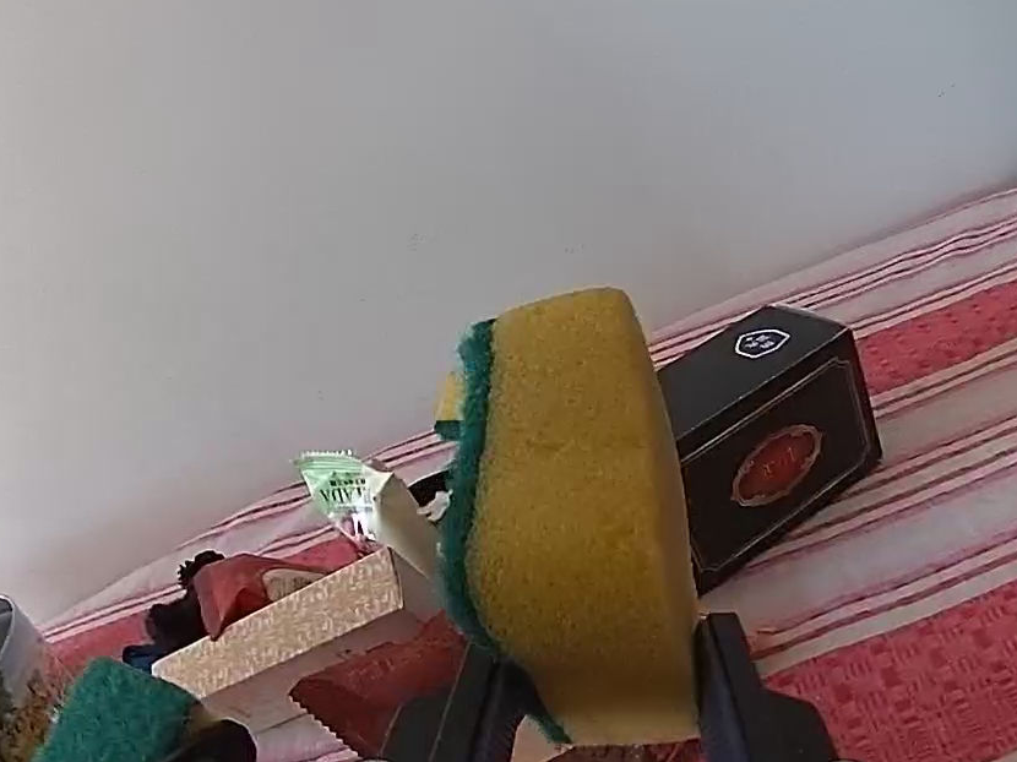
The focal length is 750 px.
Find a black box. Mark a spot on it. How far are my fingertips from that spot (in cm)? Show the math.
Where the fingertips would meet: pixel (607, 647), depth ~ 12.9 cm
Black box: pixel (766, 407), depth ~ 22.9 cm
Forward = object depth - fingertip depth = 22.9 - 12.9 = 10.0 cm
Right of the fingertips ~ 5.0 cm
Down from the fingertips ~ -4.7 cm
Distance = sqrt(forward**2 + right**2 + down**2) = sqrt(10.0**2 + 5.0**2 + (-4.7)**2) = 12.1 cm
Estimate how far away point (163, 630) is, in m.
0.280
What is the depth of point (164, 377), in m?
0.407
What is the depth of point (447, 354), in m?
0.432
